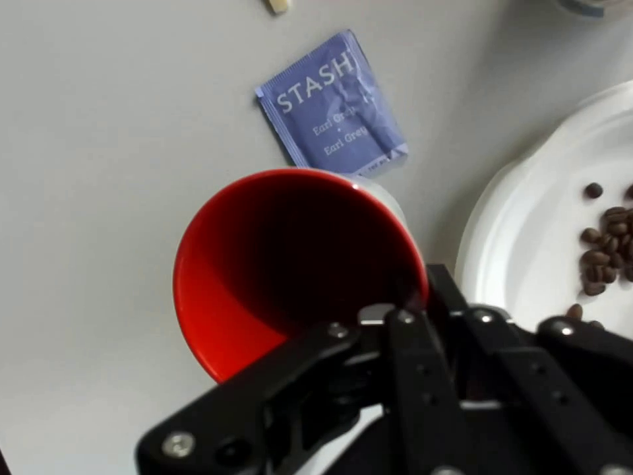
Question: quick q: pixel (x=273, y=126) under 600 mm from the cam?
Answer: yes

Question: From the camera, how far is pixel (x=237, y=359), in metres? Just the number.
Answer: 0.185

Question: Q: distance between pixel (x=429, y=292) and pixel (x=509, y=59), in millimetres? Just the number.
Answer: 167

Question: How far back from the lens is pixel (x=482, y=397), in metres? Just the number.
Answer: 0.109

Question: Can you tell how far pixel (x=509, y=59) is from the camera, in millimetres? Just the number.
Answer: 255

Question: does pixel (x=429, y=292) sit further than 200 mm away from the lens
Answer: no

